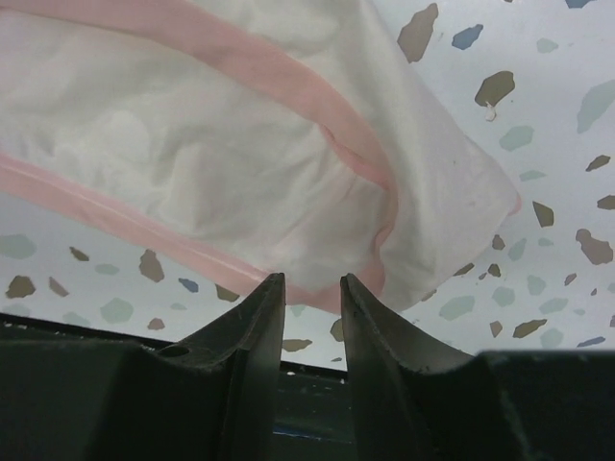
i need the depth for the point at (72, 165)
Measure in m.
0.157
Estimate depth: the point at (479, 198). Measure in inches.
6.3
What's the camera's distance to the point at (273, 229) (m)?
0.173
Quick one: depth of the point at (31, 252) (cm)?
18.7
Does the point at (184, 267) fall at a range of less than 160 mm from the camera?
No
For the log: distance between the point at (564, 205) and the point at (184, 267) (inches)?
7.5
